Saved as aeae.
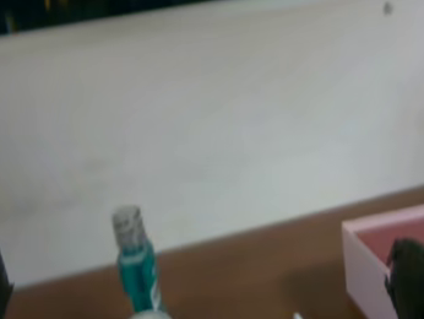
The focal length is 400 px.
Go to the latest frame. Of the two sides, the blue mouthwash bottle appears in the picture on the left.
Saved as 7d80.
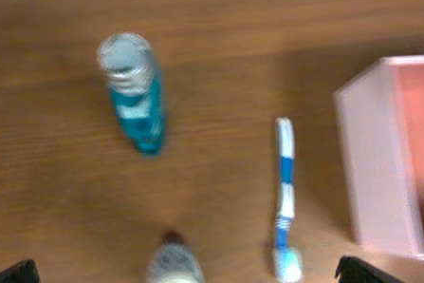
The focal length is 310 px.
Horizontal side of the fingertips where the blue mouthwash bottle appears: left
